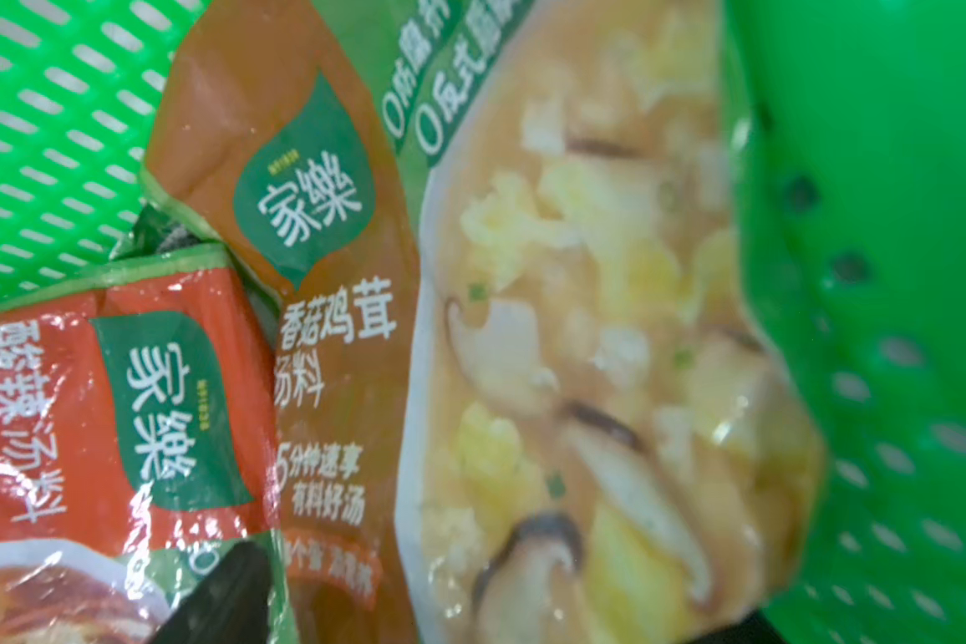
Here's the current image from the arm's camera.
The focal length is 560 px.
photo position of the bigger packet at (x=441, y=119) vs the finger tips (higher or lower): higher
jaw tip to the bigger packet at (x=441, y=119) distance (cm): 7.0
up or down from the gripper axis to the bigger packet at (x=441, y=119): up
